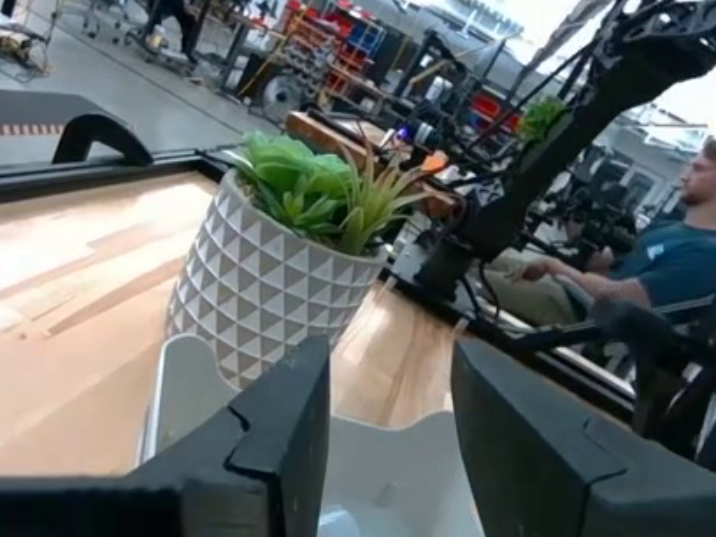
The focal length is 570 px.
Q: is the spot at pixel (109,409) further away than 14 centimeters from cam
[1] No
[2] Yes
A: [2]
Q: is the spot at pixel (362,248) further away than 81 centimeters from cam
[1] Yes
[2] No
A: [2]
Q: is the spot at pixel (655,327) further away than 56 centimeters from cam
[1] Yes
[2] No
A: [2]
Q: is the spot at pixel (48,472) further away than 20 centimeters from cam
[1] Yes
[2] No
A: [1]
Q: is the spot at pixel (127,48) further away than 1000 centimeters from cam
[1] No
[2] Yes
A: [1]
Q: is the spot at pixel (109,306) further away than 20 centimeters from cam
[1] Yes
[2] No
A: [1]
